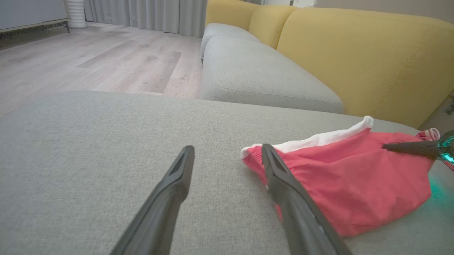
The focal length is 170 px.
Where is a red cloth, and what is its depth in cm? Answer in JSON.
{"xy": [364, 181], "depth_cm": 21.6}
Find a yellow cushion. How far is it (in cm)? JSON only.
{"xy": [270, 15], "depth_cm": 169.4}
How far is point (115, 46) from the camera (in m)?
1.959
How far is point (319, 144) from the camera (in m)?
0.253
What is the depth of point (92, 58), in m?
1.545
